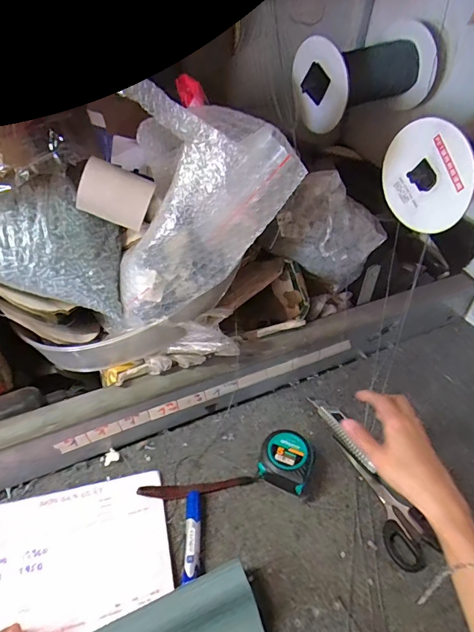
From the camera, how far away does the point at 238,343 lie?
0.528 metres

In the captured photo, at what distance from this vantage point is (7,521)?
464mm

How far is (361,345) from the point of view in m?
0.691

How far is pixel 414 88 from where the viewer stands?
0.754 metres

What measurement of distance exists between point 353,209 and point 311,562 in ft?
1.480

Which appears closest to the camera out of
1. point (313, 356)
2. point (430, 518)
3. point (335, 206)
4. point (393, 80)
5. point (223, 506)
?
point (430, 518)

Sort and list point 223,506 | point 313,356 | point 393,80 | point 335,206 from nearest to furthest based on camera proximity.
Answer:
point 223,506 → point 335,206 → point 313,356 → point 393,80

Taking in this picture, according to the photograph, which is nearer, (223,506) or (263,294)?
(223,506)

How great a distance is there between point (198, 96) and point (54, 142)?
0.212m

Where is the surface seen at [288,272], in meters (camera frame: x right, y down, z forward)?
(0.078, -0.067, 0.636)

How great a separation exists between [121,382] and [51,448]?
10.7 centimetres

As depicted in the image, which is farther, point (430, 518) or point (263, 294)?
point (263, 294)

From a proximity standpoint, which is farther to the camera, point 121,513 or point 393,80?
point 393,80

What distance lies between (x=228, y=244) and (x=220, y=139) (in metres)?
0.112

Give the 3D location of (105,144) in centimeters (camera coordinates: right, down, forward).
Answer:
(-16.6, -21.6, 52.4)

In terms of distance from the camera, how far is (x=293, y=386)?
63.8 centimetres

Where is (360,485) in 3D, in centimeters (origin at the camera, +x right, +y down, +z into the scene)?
(15.4, 21.1, 52.0)

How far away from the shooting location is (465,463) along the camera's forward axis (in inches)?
21.37

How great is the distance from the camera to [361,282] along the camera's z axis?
0.654 metres

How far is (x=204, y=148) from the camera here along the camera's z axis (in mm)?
388

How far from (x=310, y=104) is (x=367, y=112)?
250 mm

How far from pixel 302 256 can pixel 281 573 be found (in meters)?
0.395

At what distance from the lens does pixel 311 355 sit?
0.617m
